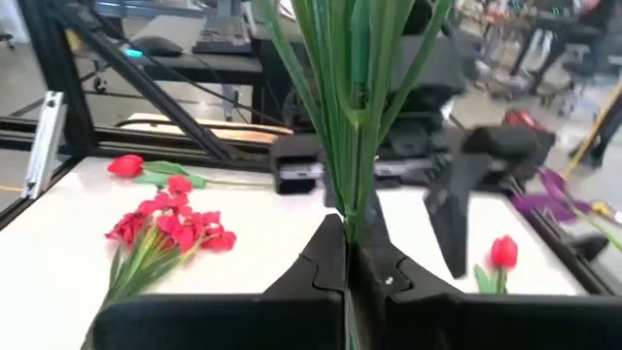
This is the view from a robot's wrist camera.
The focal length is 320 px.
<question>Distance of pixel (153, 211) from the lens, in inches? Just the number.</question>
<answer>14.4</answer>
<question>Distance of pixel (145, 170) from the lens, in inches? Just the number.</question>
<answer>18.8</answer>
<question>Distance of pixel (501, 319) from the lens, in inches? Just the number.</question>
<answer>1.4</answer>
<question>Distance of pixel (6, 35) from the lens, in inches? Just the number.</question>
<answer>118.2</answer>
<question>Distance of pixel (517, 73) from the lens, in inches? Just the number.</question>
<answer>141.2</answer>
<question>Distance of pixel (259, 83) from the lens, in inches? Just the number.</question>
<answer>31.4</answer>
